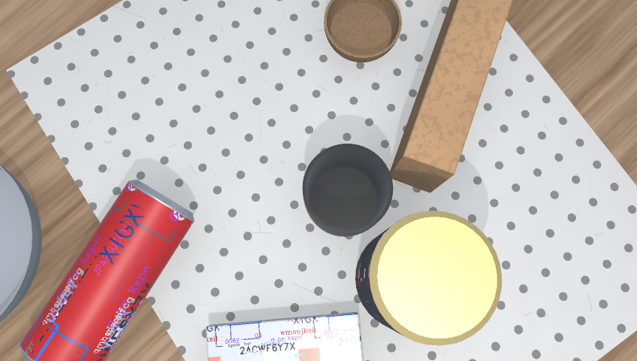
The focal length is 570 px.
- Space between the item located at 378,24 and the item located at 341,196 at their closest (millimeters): 76 mm
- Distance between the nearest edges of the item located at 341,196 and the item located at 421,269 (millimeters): 7 mm
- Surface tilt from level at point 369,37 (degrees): 0°
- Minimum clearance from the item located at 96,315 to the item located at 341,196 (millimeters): 79 mm
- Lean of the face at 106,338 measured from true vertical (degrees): 29°
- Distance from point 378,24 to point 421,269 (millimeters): 222 mm
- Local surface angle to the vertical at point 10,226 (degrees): 90°
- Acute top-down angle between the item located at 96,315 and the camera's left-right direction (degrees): 59°
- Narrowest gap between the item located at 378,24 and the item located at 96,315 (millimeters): 163 mm
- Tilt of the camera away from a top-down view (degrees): 10°
